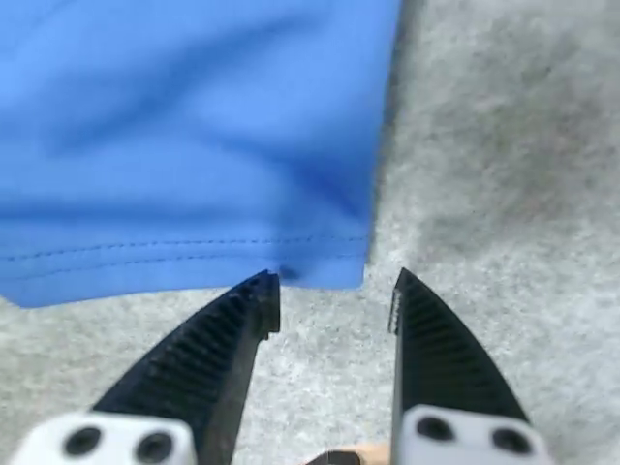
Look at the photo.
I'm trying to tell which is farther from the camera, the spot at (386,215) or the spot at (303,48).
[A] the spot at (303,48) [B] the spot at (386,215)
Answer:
B
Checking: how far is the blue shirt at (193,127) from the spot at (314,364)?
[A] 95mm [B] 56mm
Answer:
A
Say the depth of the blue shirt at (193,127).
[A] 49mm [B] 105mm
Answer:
B
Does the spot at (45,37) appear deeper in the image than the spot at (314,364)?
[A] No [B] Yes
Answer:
A
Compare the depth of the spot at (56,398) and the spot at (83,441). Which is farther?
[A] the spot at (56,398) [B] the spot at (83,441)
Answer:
A
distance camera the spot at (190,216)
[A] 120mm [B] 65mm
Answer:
A
